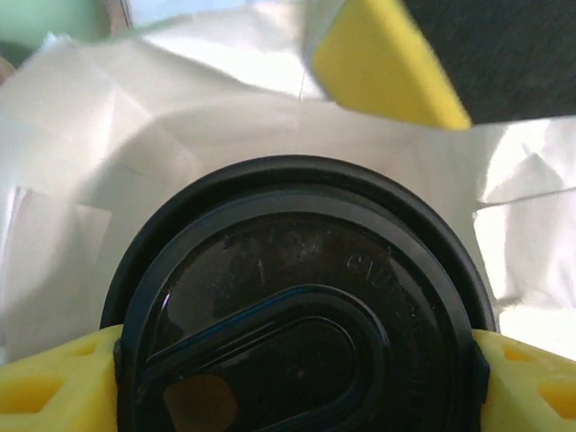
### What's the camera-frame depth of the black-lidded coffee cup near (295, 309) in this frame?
84 mm

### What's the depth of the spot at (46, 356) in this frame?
80 mm

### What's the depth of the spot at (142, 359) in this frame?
82 mm

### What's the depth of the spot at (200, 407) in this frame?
83 mm

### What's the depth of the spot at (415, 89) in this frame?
82 mm

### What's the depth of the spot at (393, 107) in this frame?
92 mm

